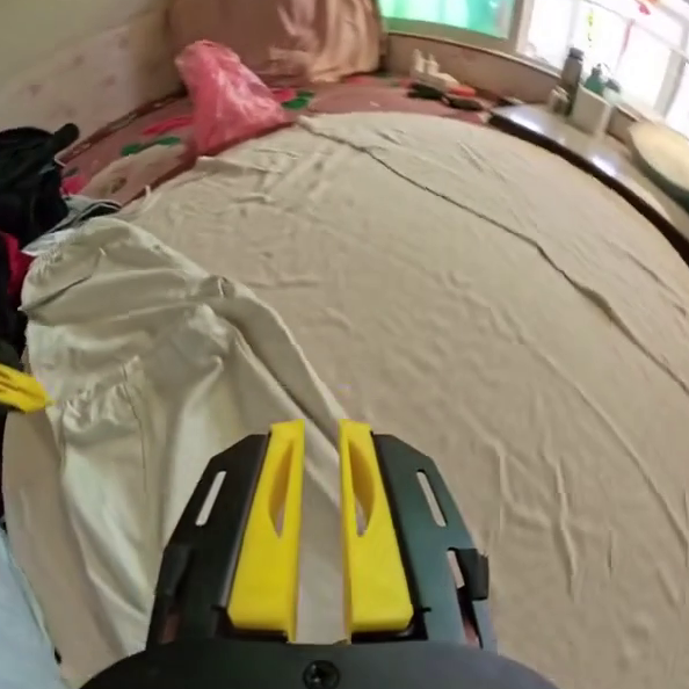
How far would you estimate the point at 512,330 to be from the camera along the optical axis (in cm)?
36.0

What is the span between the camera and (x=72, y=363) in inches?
12.55

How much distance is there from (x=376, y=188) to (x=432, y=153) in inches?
7.96

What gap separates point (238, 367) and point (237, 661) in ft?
0.90

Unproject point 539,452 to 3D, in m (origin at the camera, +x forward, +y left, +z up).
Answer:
(0.278, -0.196, -0.095)

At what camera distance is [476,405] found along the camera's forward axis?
30.7 centimetres

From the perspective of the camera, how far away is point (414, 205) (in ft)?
1.63

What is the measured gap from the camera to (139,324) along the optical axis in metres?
0.34

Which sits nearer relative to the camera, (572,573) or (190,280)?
(572,573)

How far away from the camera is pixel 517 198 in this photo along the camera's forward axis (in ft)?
1.74

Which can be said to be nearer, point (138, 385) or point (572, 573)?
point (572, 573)

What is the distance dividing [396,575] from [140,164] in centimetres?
133.8

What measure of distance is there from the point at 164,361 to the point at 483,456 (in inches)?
12.96

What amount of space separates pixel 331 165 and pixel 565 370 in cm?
51.0

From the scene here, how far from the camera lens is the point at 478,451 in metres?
0.28

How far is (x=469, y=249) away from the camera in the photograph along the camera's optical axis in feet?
1.44

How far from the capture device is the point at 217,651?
34 millimetres

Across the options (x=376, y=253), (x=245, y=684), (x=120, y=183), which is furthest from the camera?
(x=120, y=183)

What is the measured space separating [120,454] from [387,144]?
0.71 metres

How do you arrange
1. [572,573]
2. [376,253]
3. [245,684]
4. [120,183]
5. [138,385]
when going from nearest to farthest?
[245,684] → [572,573] → [138,385] → [376,253] → [120,183]

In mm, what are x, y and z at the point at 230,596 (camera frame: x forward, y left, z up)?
(49, 23, -50)

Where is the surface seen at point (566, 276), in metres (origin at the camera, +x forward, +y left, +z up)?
(0.420, -0.321, 0.115)

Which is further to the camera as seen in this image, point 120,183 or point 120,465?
point 120,183
